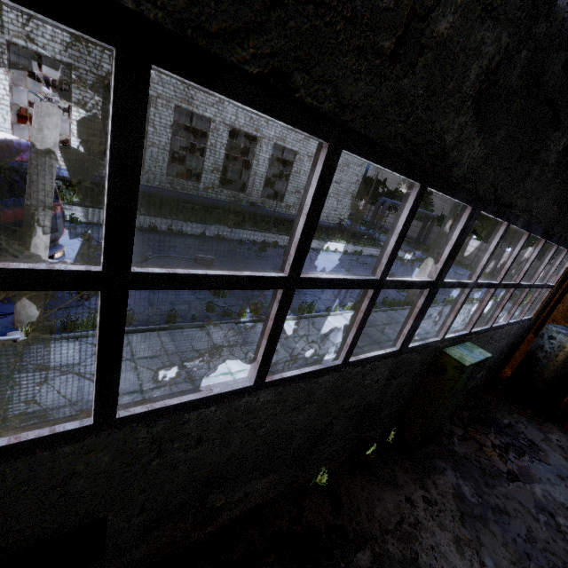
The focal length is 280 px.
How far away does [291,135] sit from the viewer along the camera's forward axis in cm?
2716

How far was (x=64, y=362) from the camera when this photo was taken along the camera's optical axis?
5770mm

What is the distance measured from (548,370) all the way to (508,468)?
4.00 m

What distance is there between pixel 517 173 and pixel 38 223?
821cm

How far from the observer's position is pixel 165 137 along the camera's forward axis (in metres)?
21.6

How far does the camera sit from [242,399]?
2768mm

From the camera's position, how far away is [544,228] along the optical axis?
5.55m

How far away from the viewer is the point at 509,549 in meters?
4.85

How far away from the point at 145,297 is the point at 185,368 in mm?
3445

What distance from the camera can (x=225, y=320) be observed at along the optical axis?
8805 mm

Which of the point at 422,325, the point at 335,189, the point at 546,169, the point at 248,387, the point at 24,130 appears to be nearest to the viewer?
the point at 248,387

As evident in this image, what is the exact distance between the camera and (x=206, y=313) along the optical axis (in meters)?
9.12

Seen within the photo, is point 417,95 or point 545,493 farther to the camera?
point 545,493

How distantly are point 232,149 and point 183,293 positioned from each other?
121ft

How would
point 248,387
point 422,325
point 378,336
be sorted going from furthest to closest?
1. point 422,325
2. point 378,336
3. point 248,387

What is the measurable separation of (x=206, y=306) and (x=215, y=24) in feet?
27.3

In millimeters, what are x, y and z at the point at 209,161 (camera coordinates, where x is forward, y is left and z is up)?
(24203, 6316, 10400)

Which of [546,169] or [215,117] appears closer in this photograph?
[546,169]

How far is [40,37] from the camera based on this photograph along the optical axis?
16156 millimetres

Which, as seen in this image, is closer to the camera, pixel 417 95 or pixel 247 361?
pixel 417 95

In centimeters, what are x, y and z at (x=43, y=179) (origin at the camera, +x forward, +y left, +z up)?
(539, 456, 198)

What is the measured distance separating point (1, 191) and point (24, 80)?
3355cm

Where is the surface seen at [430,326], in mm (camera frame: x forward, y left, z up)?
(14031, -7257, -2083)
